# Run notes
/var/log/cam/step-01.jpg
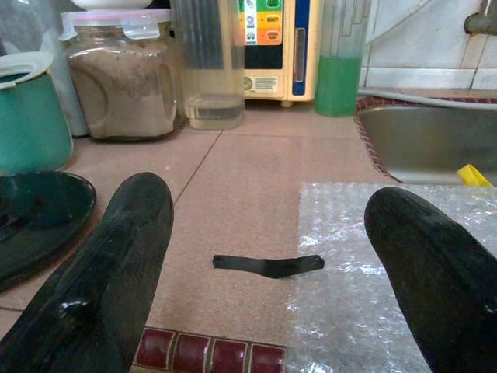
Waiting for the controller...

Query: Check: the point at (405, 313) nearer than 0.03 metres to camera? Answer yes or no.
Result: No.
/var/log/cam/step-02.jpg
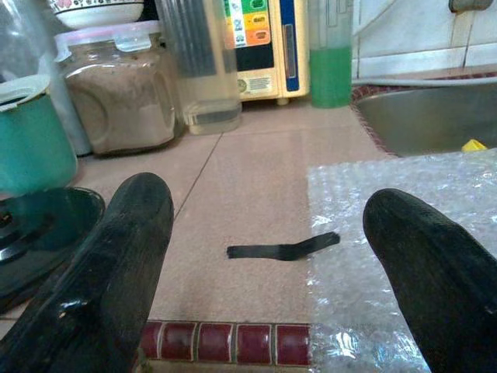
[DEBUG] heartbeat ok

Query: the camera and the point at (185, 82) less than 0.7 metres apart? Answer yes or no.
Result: Yes.
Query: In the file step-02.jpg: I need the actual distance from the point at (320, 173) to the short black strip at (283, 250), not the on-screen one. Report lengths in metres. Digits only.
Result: 0.083
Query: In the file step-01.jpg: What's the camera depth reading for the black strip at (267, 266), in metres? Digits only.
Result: 0.215
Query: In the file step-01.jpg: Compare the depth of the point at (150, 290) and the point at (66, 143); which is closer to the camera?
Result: point at (150, 290)
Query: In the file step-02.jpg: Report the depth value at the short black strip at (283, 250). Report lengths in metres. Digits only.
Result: 0.213
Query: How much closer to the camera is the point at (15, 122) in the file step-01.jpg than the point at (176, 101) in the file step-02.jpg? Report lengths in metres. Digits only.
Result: 0.124
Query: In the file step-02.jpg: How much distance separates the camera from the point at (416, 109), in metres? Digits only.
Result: 0.562
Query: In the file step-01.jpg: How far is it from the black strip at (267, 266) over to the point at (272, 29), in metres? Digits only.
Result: 0.352
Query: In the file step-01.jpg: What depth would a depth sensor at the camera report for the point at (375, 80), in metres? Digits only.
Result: 0.622
